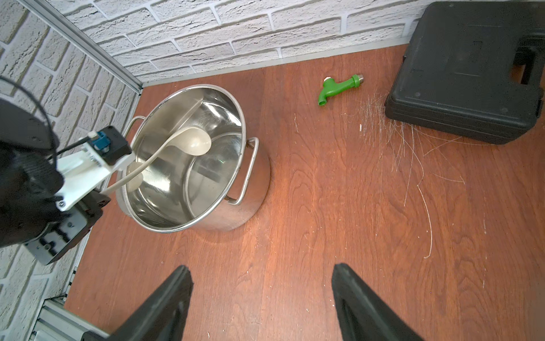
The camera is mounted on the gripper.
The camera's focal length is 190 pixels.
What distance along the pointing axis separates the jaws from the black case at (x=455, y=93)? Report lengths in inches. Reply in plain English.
Counting only the direction the gripper points, the black case is ahead of the jaw tips by 11.1 inches.
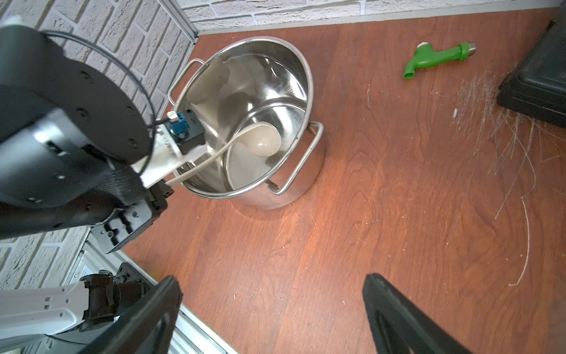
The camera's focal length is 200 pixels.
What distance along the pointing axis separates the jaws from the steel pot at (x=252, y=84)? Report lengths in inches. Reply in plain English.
Counting only the direction the gripper points, the steel pot is ahead of the jaw tips by 16.9 inches.
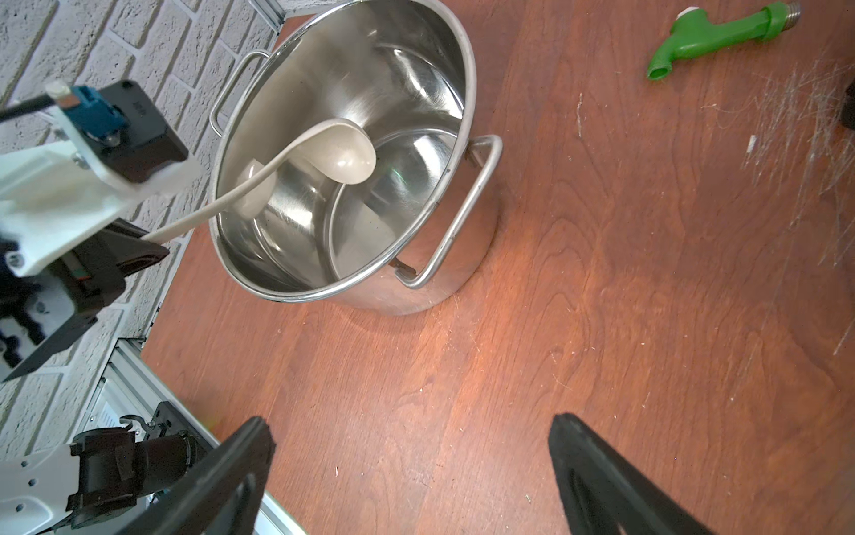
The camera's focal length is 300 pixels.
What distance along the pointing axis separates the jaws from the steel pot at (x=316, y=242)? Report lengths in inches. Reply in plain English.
Counting only the direction the gripper points, the steel pot is ahead of the jaw tips by 12.4 inches.
